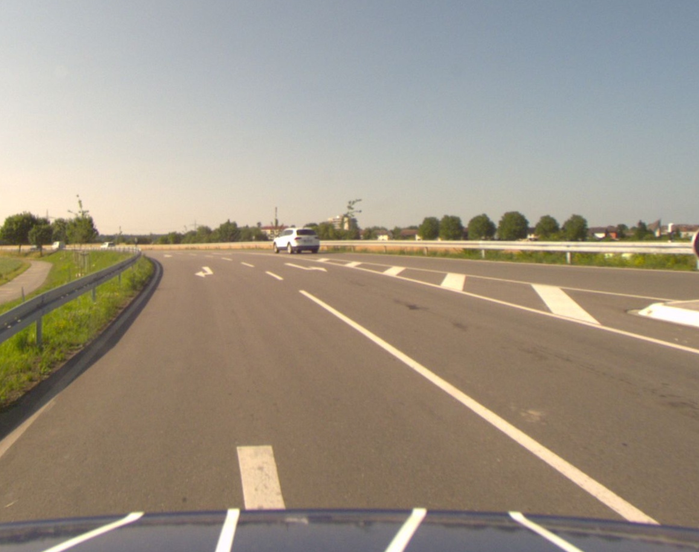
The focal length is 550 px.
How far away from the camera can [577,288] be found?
570 inches

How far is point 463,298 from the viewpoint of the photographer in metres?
12.9

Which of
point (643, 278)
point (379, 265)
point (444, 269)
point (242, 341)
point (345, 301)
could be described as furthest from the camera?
point (379, 265)

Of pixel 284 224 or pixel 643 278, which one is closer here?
pixel 643 278

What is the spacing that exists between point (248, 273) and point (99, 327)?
34.1ft

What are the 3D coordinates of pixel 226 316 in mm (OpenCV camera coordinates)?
(-2493, 804, 10626)

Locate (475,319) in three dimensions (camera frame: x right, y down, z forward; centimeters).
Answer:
(200, 72, 1017)

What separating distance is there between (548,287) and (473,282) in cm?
192

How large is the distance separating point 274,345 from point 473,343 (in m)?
2.76

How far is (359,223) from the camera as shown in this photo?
46.3 m

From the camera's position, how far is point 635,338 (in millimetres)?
8730

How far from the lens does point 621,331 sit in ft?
30.6

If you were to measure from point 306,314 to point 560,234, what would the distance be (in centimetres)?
3579

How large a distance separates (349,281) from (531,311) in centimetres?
653

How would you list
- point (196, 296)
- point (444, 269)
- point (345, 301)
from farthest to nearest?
point (444, 269) > point (196, 296) > point (345, 301)

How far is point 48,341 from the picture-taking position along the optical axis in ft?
25.1

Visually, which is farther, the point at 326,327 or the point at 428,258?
the point at 428,258

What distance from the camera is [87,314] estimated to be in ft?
32.5

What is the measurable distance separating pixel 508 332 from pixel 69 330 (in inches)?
271

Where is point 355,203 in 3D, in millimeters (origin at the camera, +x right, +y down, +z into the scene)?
(62, -6029, 45945)

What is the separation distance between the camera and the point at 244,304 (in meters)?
12.1

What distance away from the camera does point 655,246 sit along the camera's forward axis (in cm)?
1851

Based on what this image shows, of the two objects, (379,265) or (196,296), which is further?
(379,265)
